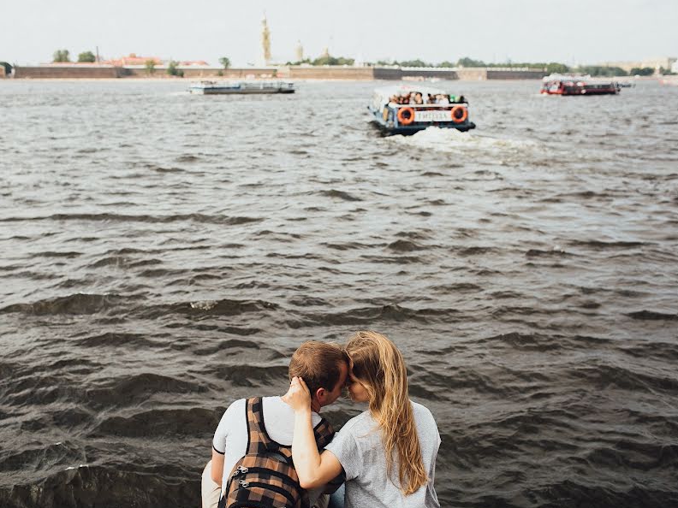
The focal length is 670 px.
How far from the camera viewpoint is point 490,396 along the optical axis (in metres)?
5.50

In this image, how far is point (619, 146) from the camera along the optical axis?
23552mm

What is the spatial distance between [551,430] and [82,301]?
17.2ft

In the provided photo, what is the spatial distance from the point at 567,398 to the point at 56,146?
73.7 ft

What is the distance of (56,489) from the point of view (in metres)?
4.21

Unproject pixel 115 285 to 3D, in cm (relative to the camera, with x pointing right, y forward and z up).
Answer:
(-275, 818, -38)

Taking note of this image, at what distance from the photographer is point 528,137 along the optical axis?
27.1 m

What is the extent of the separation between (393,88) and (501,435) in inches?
1137

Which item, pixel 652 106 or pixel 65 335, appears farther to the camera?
pixel 652 106

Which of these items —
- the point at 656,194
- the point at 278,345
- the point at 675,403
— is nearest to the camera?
the point at 675,403

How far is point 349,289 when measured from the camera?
8.06 meters

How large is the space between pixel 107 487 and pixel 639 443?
11.9 feet

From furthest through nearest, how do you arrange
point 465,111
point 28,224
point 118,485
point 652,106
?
1. point 652,106
2. point 465,111
3. point 28,224
4. point 118,485

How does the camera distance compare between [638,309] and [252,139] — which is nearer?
[638,309]

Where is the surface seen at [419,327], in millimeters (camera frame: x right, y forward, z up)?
(830, 6941, -759)

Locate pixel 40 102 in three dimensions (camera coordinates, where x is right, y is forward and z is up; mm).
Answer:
(-25161, 56010, 12815)

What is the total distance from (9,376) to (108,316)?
5.10 ft

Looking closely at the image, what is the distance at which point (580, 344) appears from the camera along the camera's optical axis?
646 centimetres

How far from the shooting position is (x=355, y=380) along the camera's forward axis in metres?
2.52

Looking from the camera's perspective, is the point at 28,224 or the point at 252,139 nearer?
the point at 28,224

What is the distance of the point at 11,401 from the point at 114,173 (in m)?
12.9

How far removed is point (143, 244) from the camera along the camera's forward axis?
33.0 ft

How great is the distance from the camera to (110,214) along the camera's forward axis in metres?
12.2
